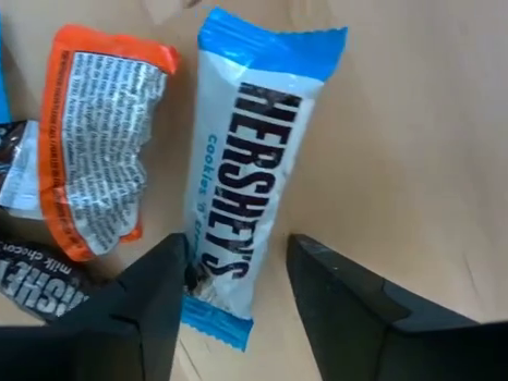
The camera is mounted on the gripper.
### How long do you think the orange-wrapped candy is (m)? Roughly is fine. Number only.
0.06

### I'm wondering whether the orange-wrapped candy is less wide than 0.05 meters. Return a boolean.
True

